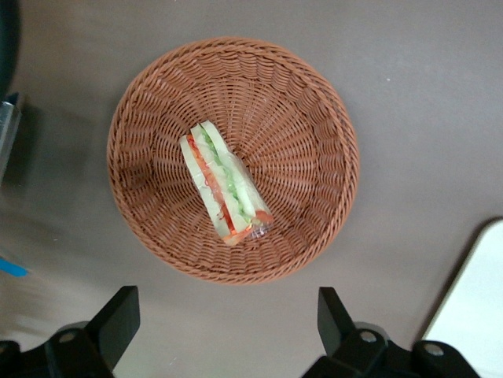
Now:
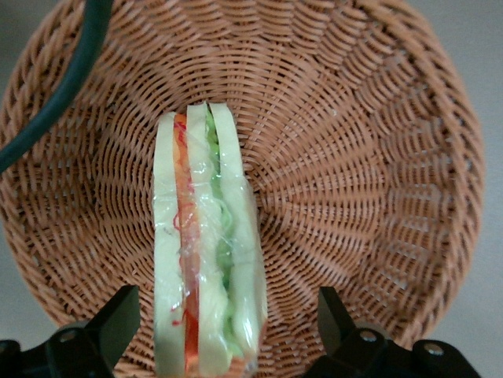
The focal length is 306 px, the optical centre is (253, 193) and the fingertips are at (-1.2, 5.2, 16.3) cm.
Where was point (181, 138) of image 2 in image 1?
[194, 146]
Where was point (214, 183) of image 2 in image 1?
[216, 160]
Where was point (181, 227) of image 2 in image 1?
[209, 184]
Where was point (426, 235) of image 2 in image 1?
[336, 178]
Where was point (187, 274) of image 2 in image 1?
[218, 199]
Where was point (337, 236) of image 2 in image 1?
[294, 184]
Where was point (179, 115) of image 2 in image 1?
[188, 135]
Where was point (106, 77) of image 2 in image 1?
[145, 132]
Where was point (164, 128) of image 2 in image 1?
[183, 145]
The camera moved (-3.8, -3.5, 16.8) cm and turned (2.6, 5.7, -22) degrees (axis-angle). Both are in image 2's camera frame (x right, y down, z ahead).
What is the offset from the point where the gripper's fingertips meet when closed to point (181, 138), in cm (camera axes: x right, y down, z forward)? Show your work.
In image 1: (194, 146)
Lens distortion: small
Without the rotation = (194, 146) rotated by (-2.6, -5.7, 22) degrees = (183, 134)
Parallax in y = 134 − 138 = -4 px, too small to triangulate
Depth ≈ 17.4 cm
Right of the camera = (x − centre x) × depth / focal length = (181 − 253) × 17.4 / 306 = -4.1 cm
Down from the camera = (y − centre y) × depth / focal length = (138 − 193) × 17.4 / 306 = -3.1 cm
From the fingertips = (right, down, depth) − fingertips = (-4.1, -3.1, 17.4) − (-1.2, 5.2, 16.3) = (-2.9, -8.3, 1.1) cm
Would the fingertips close on that exact spot? no
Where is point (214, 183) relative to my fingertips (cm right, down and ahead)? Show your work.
In image 1: (216, 160)
Lens distortion: small
Without the rotation = (216, 160) rotated by (-2.6, -5.7, 22) degrees = (198, 156)
Parallax in y = 156 − 183 = -27 px
Pixels from centre = 156 − 193 = -37 px
Depth = (focal length × move down − pixels from centre × move ahead) / parallax = (306 × (-3.5) − (-37) × 16.8) / (-27) = (-1071 − (-621.6)) / (-27) = -449.4 / (-27) = 16.6 cm
Right of the camera = (x − centre x) × depth / focal length = (214 − 253) × 16.6 / 306 = -2.1 cm
Down from the camera = (y − centre y) × depth / focal length = (183 − 193) × 16.6 / 306 = -0.5 cm
From the fingertips = (right, down, depth) − fingertips = (-2.1, -0.5, 16.6) − (-1.2, 5.2, 16.3) = (-0.9, -5.7, 0.3) cm
Would the fingertips close on that exact spot? no
